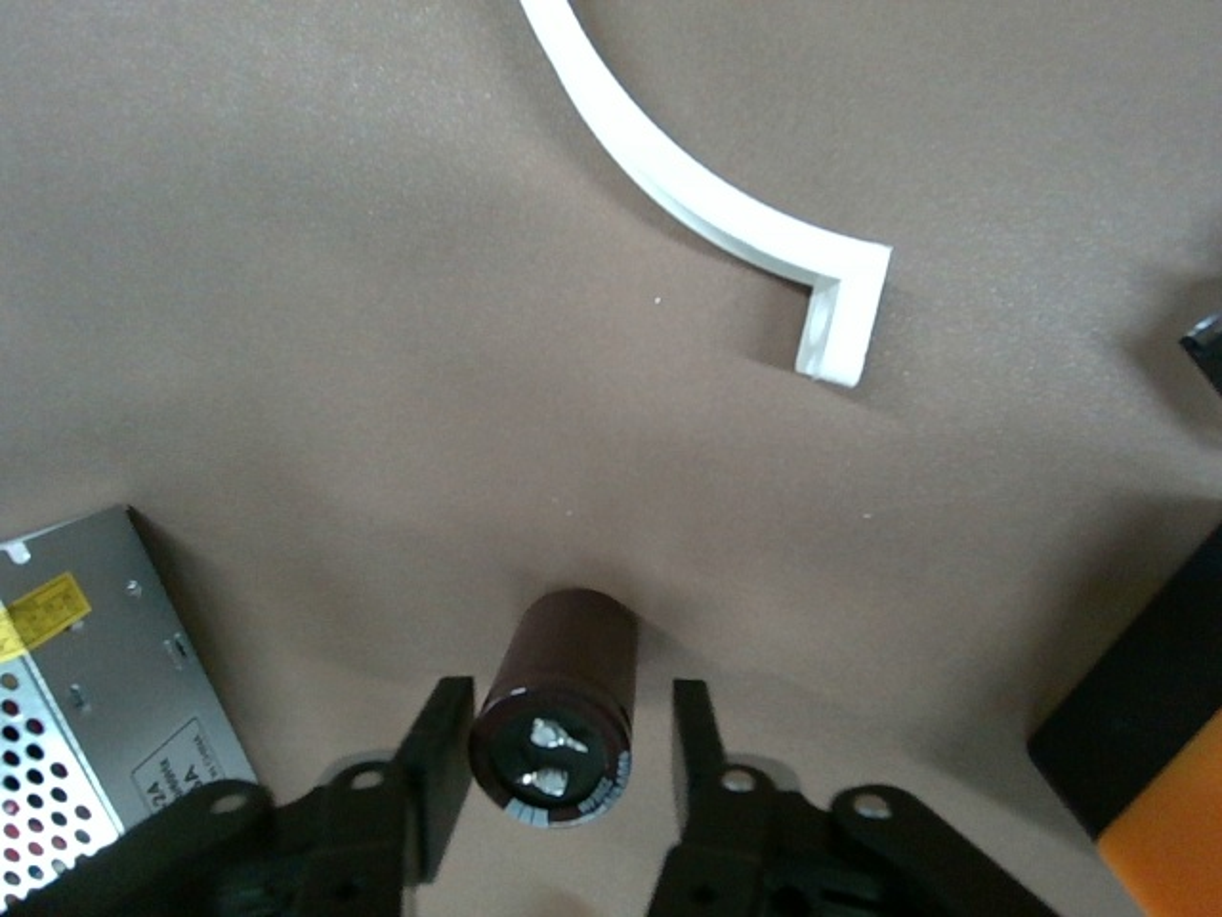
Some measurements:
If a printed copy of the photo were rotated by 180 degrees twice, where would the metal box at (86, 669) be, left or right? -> left
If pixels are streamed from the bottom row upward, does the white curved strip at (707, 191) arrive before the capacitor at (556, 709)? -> no
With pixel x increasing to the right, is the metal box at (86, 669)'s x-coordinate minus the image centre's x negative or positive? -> negative
